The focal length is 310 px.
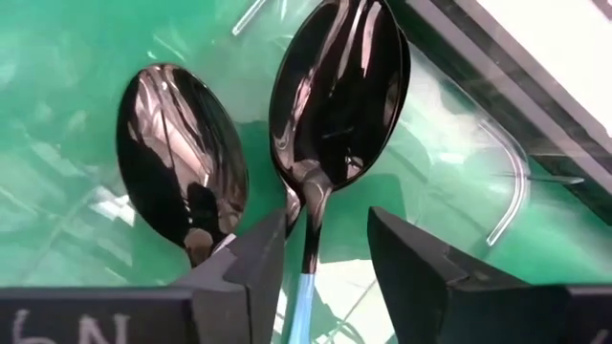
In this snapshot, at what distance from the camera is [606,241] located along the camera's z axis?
148mm

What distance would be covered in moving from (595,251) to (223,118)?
181 millimetres

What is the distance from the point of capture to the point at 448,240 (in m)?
0.138

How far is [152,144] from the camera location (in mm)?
95

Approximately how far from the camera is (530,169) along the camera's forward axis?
0.140 meters

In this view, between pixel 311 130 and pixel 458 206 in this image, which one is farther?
pixel 458 206

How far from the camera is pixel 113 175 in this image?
0.386 feet

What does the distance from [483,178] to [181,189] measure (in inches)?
4.94

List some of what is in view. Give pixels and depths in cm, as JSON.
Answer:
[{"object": "blue-handled spoon", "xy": [337, 114], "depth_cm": 10.1}]

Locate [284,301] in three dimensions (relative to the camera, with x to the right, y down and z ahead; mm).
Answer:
(-8, 53, 126)

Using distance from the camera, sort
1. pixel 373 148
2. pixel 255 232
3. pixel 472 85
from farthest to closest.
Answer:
pixel 472 85
pixel 373 148
pixel 255 232

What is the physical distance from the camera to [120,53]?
0.116 meters

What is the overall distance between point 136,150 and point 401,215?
0.104 meters

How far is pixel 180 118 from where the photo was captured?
0.095m

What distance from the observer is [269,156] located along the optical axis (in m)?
0.124

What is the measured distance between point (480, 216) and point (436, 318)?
0.299ft

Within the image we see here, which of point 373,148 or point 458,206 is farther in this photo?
point 458,206

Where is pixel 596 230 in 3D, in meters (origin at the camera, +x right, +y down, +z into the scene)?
(0.139, 0.029, 0.147)
